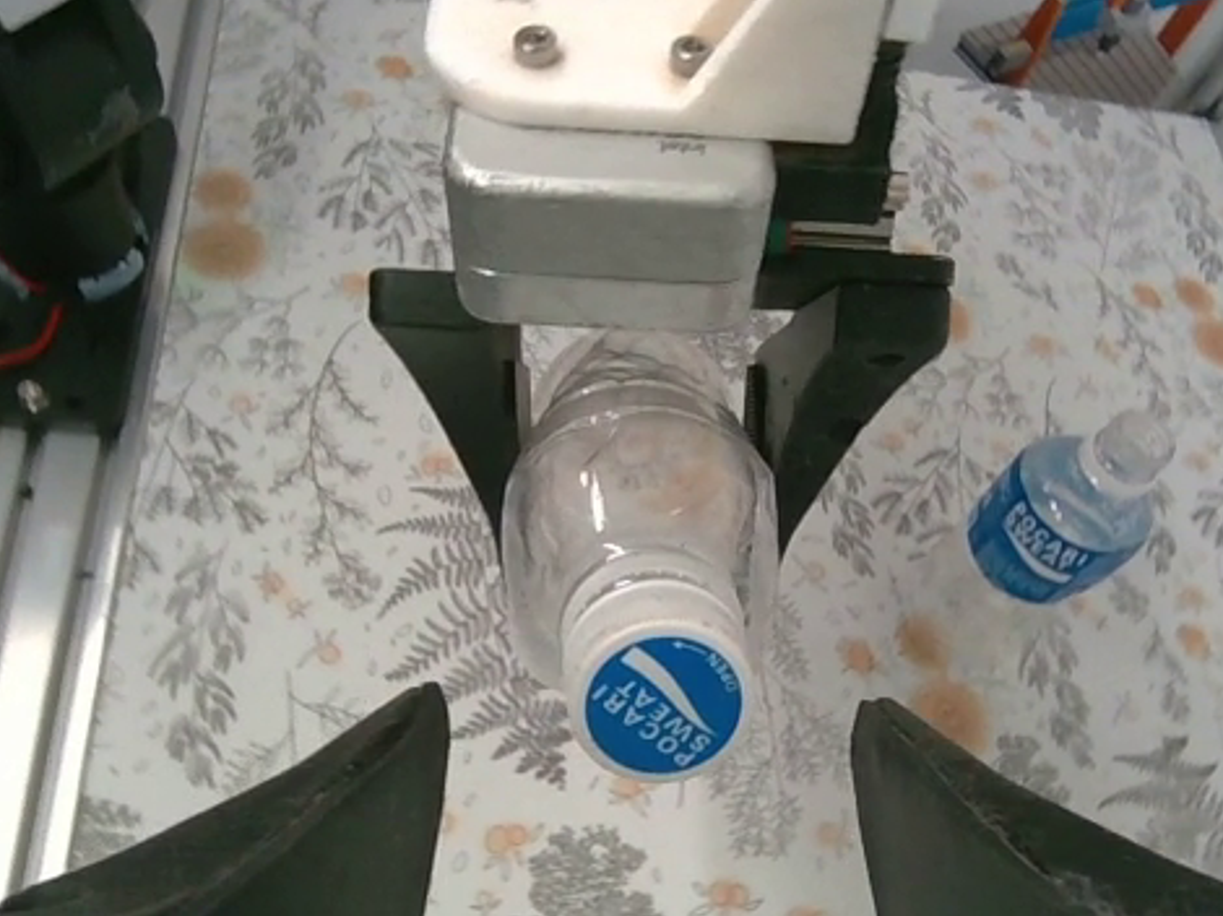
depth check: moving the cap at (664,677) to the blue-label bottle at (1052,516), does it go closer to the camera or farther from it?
Farther.

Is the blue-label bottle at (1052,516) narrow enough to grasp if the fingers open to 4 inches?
Yes.

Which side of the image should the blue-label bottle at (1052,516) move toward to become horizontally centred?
Left.

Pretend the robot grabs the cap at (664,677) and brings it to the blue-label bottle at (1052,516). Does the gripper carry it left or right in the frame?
Right.

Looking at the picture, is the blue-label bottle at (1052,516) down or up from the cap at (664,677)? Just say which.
Up.

